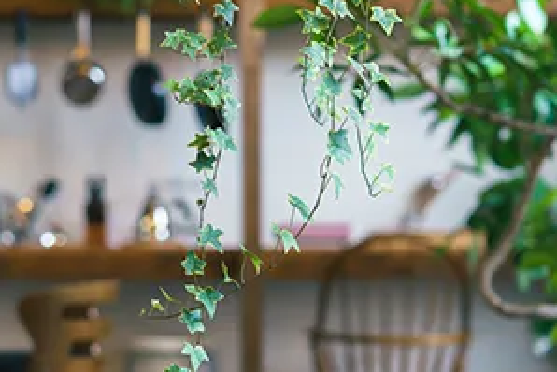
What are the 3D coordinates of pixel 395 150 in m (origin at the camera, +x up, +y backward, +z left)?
(0.14, -7.23, -0.46)

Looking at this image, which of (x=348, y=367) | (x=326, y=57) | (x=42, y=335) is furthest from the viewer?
(x=348, y=367)

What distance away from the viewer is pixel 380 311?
6.91 m

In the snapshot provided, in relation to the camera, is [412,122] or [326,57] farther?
[412,122]

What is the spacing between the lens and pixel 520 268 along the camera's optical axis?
5.55 m

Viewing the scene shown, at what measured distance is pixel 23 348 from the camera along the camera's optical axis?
23.1ft

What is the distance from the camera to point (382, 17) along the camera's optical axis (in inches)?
87.6

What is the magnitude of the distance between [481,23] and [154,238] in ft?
9.43

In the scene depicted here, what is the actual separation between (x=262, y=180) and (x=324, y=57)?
5023 millimetres

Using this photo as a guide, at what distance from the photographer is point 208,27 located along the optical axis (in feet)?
23.1

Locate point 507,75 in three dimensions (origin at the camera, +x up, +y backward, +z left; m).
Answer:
(0.26, -4.39, -0.55)

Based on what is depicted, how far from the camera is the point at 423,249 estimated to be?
6.61 metres

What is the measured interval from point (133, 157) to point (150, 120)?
24cm

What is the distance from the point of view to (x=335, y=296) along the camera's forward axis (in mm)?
7003

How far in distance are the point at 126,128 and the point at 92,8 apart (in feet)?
2.03

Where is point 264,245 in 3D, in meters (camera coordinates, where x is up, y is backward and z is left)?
(-0.23, -7.04, 0.05)

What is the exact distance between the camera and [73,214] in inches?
281

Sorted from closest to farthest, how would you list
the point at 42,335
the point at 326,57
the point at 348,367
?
the point at 326,57 < the point at 42,335 < the point at 348,367

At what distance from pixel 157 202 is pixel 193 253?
4.74 metres

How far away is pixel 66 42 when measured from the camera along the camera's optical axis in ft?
23.7

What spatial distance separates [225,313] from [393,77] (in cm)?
112

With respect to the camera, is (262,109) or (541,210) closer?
(541,210)

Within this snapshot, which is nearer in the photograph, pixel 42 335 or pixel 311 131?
pixel 42 335
